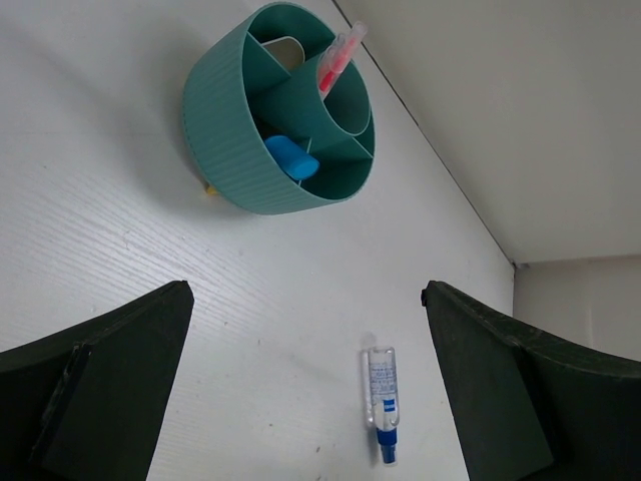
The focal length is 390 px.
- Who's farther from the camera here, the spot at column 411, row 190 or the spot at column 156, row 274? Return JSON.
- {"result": "spot at column 411, row 190"}
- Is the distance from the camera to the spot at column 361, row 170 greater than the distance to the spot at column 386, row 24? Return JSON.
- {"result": false}
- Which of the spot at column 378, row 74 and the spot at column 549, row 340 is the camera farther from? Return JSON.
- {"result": "spot at column 378, row 74"}
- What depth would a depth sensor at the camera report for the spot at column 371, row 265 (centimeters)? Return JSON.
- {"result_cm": 48.8}
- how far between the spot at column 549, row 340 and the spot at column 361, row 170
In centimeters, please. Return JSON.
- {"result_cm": 26.6}
